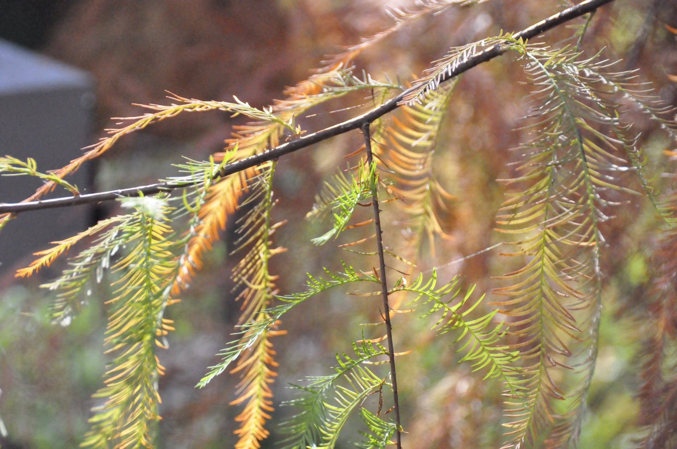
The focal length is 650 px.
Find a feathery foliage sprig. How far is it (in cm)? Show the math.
Pixel: (418, 167)
Opposite edges: (415, 259), (426, 94)
Size in the image = √((426 − 415)² + (259 − 94)²) = 165 px
Physical size ≈ 7.5 cm
Depth = focal length × physical size ÷ size in the image = 650 × 7.5 ÷ 165 = 29.5 cm
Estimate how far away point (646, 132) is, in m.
0.304
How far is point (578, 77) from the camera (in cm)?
19.5
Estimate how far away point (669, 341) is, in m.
0.244
